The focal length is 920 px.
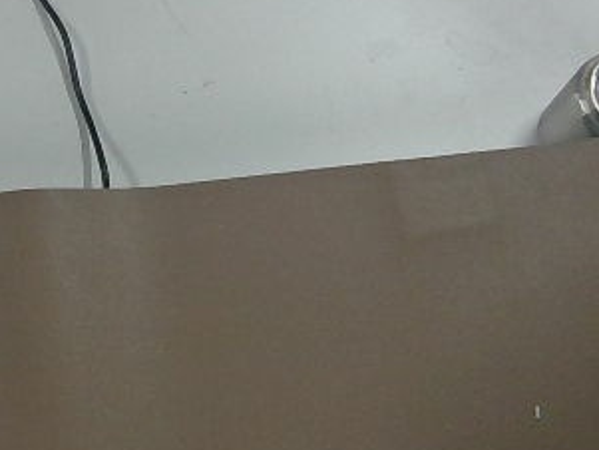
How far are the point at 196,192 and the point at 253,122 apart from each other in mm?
141

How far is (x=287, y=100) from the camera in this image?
512 mm

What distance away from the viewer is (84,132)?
487 mm

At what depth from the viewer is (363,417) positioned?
35.1cm

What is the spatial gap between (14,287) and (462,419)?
0.583ft

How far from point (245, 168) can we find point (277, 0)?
108 millimetres

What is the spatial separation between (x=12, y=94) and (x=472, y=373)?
0.933 feet

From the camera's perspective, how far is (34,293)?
34.6 centimetres

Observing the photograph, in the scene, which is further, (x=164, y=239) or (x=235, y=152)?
(x=235, y=152)

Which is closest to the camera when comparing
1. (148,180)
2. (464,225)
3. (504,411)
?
(504,411)

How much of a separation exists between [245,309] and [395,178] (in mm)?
85

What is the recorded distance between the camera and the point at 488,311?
372 millimetres

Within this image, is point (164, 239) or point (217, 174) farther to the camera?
point (217, 174)

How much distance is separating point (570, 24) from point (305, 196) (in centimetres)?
26.2

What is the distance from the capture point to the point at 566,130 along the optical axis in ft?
1.641

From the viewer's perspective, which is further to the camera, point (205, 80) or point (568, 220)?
point (205, 80)

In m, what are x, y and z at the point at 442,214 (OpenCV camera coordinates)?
(0.059, -0.004, 0.383)

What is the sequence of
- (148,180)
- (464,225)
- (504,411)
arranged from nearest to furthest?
1. (504,411)
2. (464,225)
3. (148,180)

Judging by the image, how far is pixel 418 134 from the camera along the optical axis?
51.6 centimetres

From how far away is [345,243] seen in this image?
14.68 inches

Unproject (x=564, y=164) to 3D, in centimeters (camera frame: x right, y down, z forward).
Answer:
(11.2, -2.6, 39.9)

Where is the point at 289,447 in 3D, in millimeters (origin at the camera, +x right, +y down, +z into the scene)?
(-4, 82, 343)

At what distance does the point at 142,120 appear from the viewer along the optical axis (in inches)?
19.45
